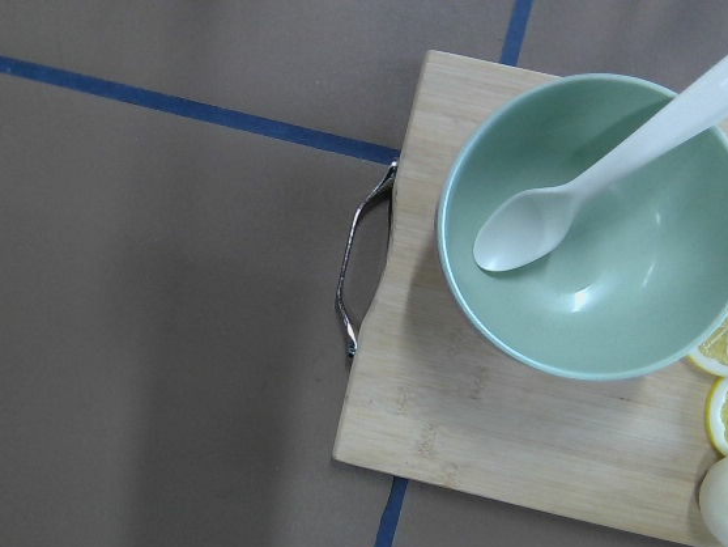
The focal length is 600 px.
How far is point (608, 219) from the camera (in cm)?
31.7
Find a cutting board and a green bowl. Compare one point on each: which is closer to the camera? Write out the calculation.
Cutting board: pixel (443, 411), depth ≈ 34.7 cm
Green bowl: pixel (646, 274), depth ≈ 30.7 cm
Compare the depths: 30.7 < 34.7
Closer: green bowl
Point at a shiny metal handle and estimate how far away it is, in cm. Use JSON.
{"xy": [382, 190], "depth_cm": 35.3}
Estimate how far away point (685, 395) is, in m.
0.343
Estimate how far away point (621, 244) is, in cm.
31.6
